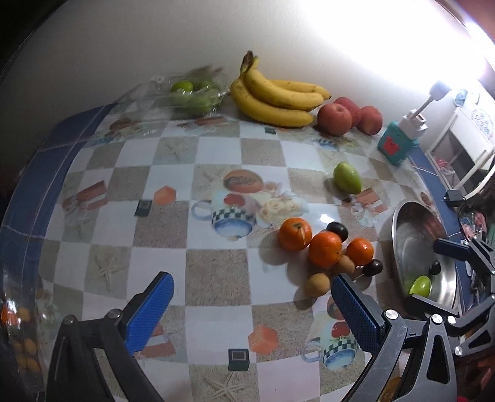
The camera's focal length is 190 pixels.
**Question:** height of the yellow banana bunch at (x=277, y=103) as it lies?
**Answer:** I'd say 9.2 cm.

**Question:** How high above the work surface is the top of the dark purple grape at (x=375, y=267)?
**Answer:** Its top is 2.3 cm up.

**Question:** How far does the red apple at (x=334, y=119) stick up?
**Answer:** I'd say 5.7 cm.

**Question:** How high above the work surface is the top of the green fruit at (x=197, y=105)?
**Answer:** It reaches 4.0 cm.

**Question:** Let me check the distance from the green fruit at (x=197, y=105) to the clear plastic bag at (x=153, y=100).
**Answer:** About 10.3 cm, straight-line.

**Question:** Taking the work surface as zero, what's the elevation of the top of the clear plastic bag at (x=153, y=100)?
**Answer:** It reaches 4.5 cm.

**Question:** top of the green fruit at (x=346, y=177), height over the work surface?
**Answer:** Its top is 3.4 cm up.

